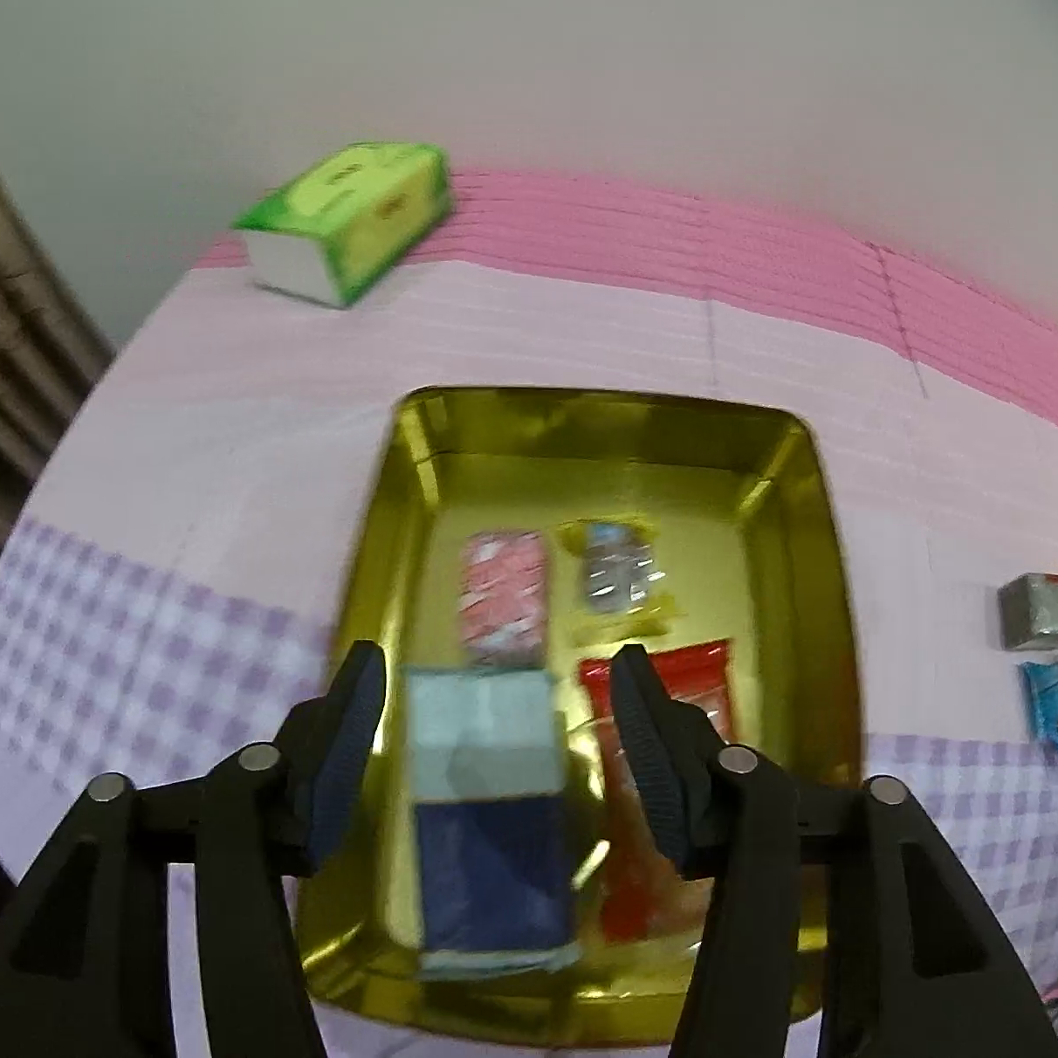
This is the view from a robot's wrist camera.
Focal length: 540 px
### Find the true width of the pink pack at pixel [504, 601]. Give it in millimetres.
My estimate is 33 millimetres.

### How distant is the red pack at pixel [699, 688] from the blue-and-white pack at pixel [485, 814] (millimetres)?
That's roughly 91 millimetres.

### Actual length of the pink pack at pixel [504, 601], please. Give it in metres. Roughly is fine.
Maybe 0.05 metres.

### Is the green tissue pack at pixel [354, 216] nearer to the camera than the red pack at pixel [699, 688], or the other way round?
The red pack.

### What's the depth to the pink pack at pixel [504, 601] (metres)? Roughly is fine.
Looks like 0.19 metres.

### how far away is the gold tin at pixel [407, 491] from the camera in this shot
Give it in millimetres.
The depth is 225 millimetres.

